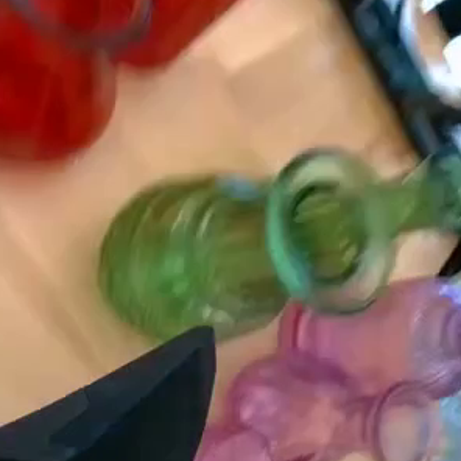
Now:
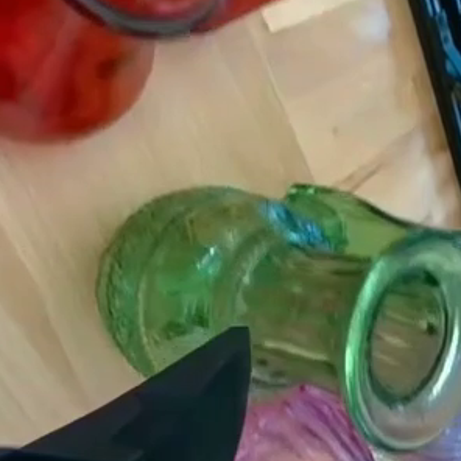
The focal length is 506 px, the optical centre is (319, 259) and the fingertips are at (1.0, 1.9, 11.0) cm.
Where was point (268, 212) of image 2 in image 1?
[221, 182]
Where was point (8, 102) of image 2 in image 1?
[12, 131]
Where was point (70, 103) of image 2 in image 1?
[59, 125]
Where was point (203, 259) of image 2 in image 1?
[172, 228]
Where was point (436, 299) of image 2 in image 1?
[339, 202]
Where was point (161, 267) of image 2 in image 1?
[140, 243]
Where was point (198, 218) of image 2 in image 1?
[164, 199]
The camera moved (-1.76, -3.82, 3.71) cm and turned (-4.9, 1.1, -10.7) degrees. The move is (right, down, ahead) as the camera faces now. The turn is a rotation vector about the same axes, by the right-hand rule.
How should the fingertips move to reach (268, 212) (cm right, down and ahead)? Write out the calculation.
In image 1: (221, 182)
Lens distortion: small
Without the rotation = (221, 182) rotated by (4.9, -1.1, 10.7) degrees = (229, 119)
Disparity in y = 119 - 212 = -93 px
Pixels from centre = 119 - 259 = -140 px
Depth = (focal length * move down - pixels from centre * move ahead) / disparity = (506 * (-3.82) - (-140) * 3.71) / (-93) = (-1932.92 - (-519.4)) / (-93) = -1413.52 / (-93) = 15.2 cm
Right of the camera = (x - centre x) * depth / focal length = (268 - 319) * 15.2 / 506 = -1.5 cm
Down from the camera = (y - centre y) * depth / focal length = (212 - 259) * 15.2 / 506 = -1.4 cm
Offset = (right, down, depth) - fingertips = (-1.5, -1.4, 15.2) - (1.0, 1.9, 11.0) = (-2.5, -3.3, 4.2) cm
Between the fingers? no
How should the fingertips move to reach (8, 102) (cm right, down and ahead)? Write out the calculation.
In image 1: (12, 131)
Lens distortion: small
Without the rotation = (12, 131) rotated by (4.9, -1.1, 10.7) degrees = (23, 23)
Disparity in y = 23 - 102 = -79 px
Pixels from centre = 23 - 259 = -236 px
Depth = (focal length * move down - pixels from centre * move ahead) / disparity = (506 * (-3.82) - (-236) * 3.71) / (-79) = (-1932.92 - (-875.56)) / (-79) = -1057.36 / (-79) = 13.4 cm
Right of the camera = (x - centre x) * depth / focal length = (8 - 319) * 13.4 / 506 = -8.2 cm
Down from the camera = (y - centre y) * depth / focal length = (102 - 259) * 13.4 / 506 = -4.2 cm
Offset = (right, down, depth) - fingertips = (-8.2, -4.2, 13.4) - (1.0, 1.9, 11.0) = (-9.2, -6.1, 2.4) cm
Between the fingers? no
